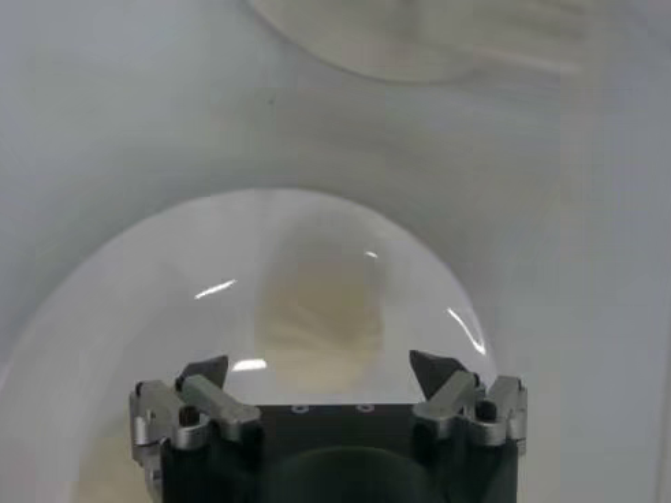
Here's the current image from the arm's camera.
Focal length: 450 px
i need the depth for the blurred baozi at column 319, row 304 Approx. 286 mm
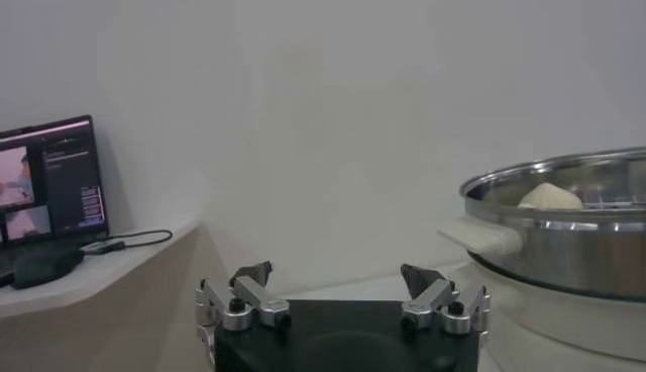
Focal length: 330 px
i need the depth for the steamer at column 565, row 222 Approx. 271 mm
